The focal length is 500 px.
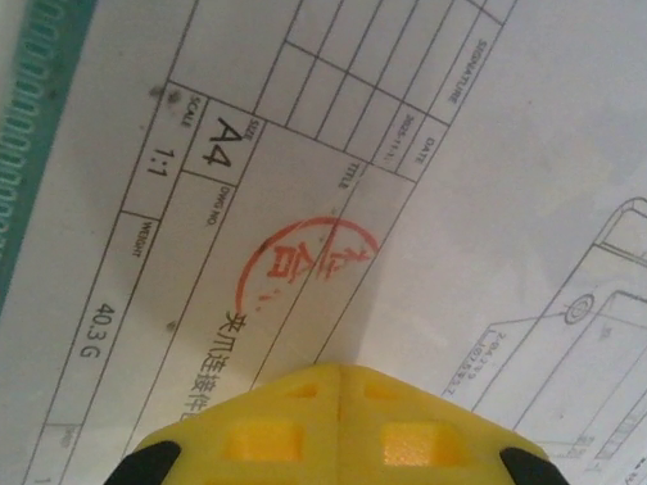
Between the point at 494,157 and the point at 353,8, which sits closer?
the point at 353,8

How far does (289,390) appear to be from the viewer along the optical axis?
0.080 metres

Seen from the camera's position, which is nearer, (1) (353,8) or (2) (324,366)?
(1) (353,8)

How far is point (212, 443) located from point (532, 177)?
73 millimetres

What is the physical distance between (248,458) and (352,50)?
0.060 metres

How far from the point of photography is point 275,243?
3.15 inches

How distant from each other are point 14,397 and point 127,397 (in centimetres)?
1.7

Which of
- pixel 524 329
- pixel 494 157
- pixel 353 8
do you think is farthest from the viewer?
pixel 524 329

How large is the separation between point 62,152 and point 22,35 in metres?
0.014

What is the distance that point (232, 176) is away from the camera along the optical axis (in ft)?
0.240

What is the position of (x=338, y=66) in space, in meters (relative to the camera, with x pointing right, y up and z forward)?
(0.002, 0.025, 0.070)

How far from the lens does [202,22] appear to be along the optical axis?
0.062 metres

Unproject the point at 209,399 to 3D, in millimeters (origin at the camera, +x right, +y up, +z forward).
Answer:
(-21, -29, 94)

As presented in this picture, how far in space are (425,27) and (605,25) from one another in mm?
37

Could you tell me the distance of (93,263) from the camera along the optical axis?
0.240ft

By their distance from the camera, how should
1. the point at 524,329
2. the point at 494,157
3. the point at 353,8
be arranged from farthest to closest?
the point at 524,329, the point at 494,157, the point at 353,8

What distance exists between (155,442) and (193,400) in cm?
2.9

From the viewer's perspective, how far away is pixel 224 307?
83mm

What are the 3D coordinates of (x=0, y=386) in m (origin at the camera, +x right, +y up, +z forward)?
(-0.049, -0.022, 0.078)

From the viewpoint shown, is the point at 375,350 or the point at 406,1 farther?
the point at 375,350

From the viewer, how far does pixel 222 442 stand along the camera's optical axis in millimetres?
67

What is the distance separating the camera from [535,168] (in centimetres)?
9.5

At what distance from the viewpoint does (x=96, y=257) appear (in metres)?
0.073
